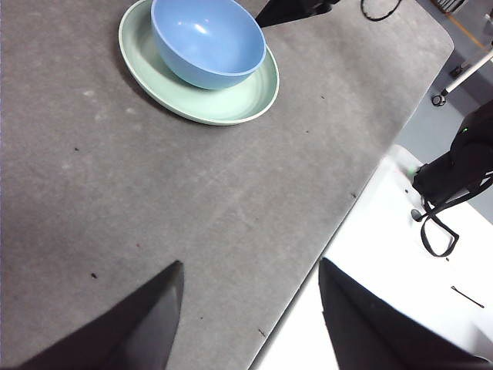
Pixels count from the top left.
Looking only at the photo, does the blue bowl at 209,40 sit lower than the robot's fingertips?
No.

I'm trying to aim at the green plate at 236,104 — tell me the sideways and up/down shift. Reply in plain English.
Just 2.1cm to the left and 1.2cm up.

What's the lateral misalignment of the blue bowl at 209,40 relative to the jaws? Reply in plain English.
Roughly 5.7cm to the left.

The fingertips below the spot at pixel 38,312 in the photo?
No.

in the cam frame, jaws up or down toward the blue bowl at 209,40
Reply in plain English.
Shift up.

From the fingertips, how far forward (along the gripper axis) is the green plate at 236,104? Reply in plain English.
About 34.9cm, forward only.

